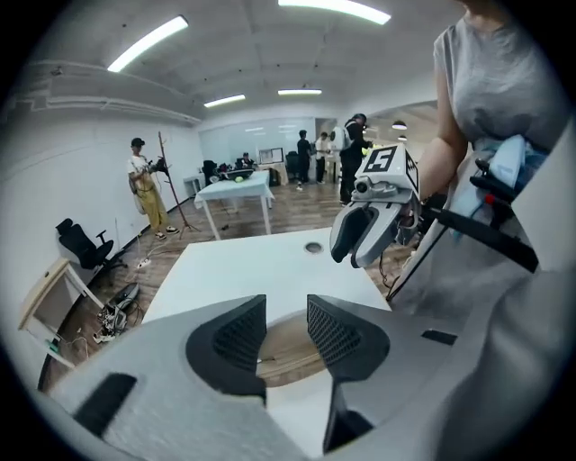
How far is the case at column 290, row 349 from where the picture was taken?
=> 0.7 feet
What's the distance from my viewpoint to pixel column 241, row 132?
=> 14.3 feet
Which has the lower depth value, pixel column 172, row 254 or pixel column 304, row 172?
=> pixel column 172, row 254
